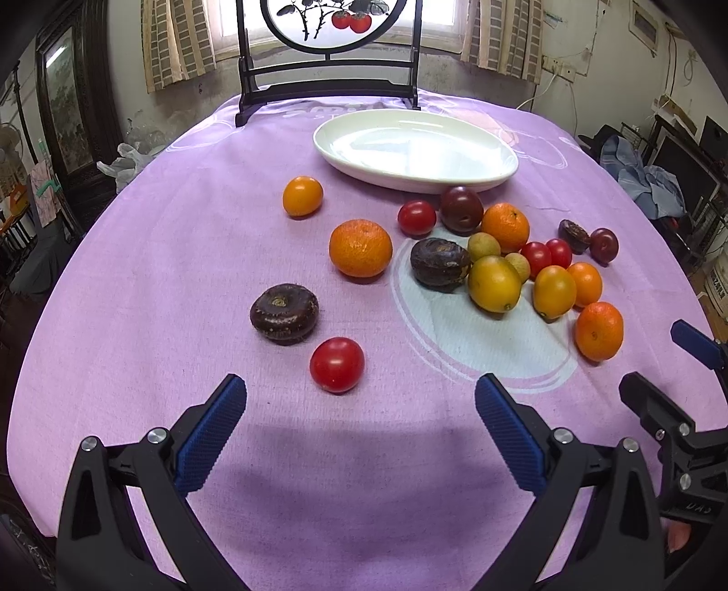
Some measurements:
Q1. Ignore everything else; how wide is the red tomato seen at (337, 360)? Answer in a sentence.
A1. Width-wise, the red tomato seen at (337, 360) comes in at 2.7 cm.

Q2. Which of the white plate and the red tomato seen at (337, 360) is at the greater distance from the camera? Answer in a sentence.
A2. Measured from the camera, the farther of the white plate and the red tomato seen at (337, 360) is the white plate.

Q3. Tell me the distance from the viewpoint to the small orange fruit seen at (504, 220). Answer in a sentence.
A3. From the lens, the small orange fruit seen at (504, 220) is about 20.2 cm away.

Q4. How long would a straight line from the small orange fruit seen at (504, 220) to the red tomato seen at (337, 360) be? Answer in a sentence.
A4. Measured in 3D, the distance from the small orange fruit seen at (504, 220) to the red tomato seen at (337, 360) is 17.3 cm.

